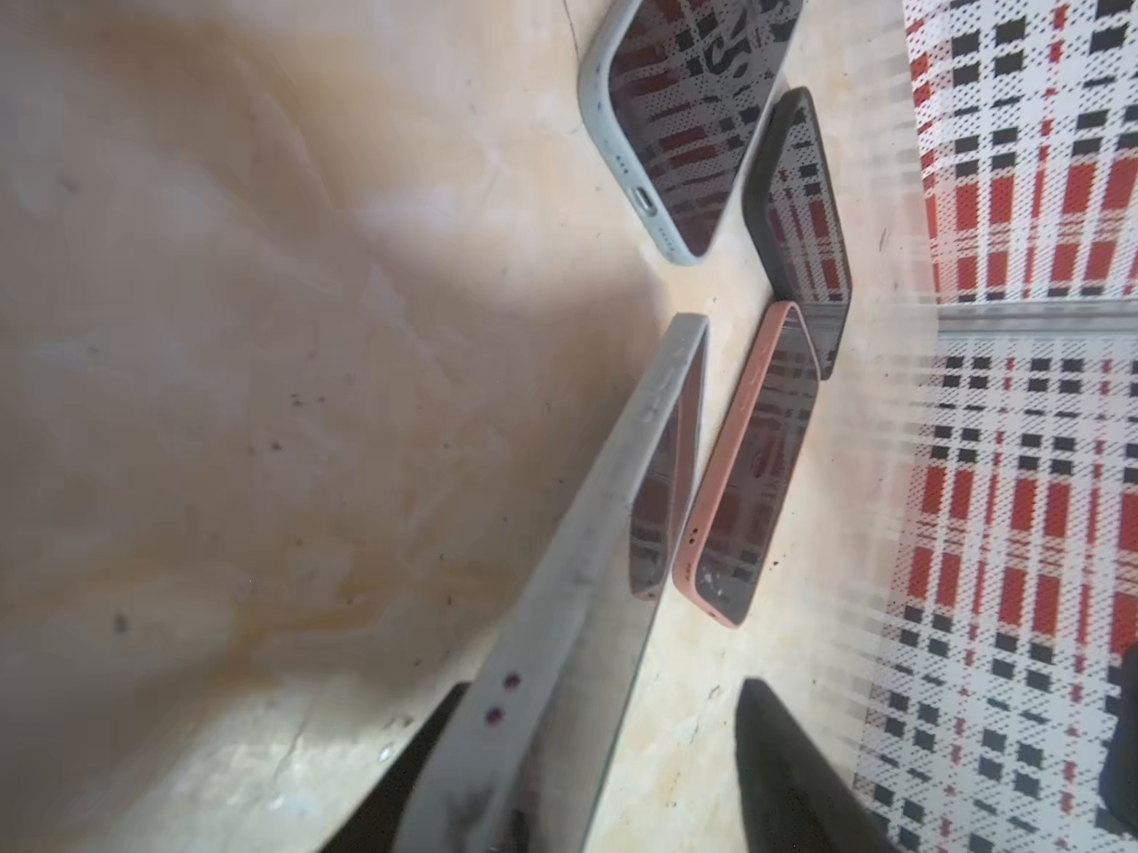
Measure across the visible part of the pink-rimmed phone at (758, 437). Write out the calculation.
Real size ≈ 14.9 cm
Endpoints: (704, 609), (799, 309)
Apparent size = sqrt((799 - 704)^2 + (609 - 309)^2) = 315 px
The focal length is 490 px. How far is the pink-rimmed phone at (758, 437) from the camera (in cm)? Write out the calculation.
Depth = focal length * real size / apparent size = 490 * 14.9 / 315 = 23.2 cm
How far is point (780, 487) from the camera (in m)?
0.268
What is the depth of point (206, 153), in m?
0.079
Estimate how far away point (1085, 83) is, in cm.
45.8
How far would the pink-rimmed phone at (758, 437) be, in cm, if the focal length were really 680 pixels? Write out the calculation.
Depth = focal length * real size / apparent size = 680 * 14.9 / 315 = 32.2 cm
